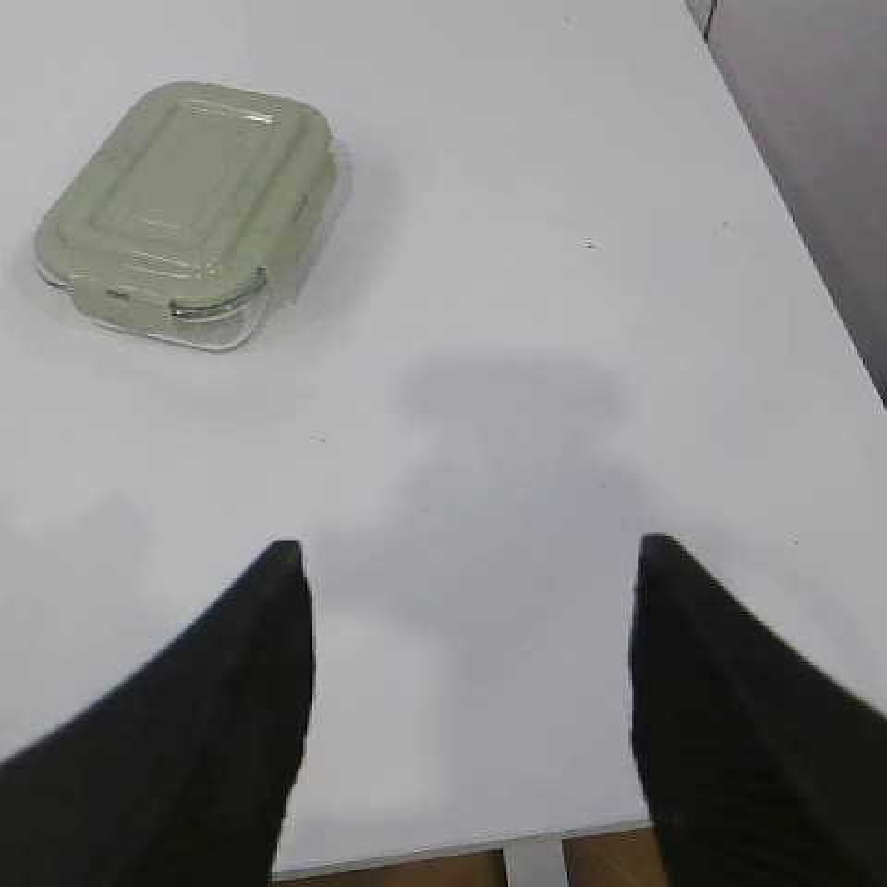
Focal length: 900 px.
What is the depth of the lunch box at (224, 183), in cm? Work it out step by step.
True span ≈ 14.1 cm
Opposite edges: (109, 326), (292, 100)
Apparent span = √((292 - 109)² + (326 - 100)²) = 291 px
Distance from the camera = focal length × true span / apparent span = 900 × 14.1 / 291 = 43.6 cm
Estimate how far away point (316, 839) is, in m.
0.303
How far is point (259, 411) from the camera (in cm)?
40.6
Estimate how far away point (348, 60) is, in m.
0.568
